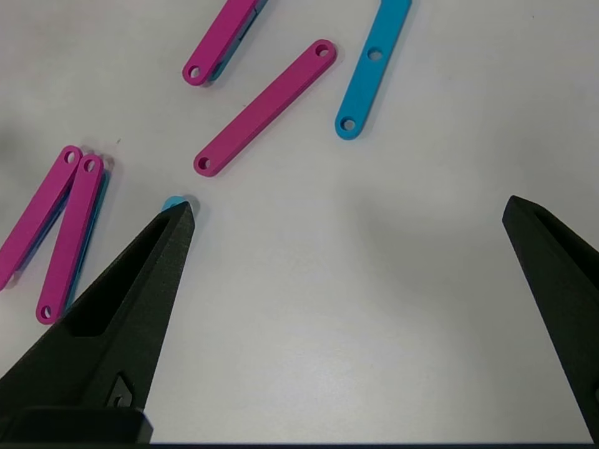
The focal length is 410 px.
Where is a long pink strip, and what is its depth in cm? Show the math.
Location: (80, 206)
Endpoints: (46, 323), (95, 154)
Size in pixels = √((95 − 46)² + (323 − 154)²) = 176 px
True size ≈ 12.8 cm
Distance = focal length × true size ÷ size in pixels = 410 × 12.8 ÷ 176 = 29.8 cm
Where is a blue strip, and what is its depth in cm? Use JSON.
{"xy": [362, 78], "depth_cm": 26.6}
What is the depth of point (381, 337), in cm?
24.8
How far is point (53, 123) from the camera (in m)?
0.328
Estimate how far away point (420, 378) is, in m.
0.240
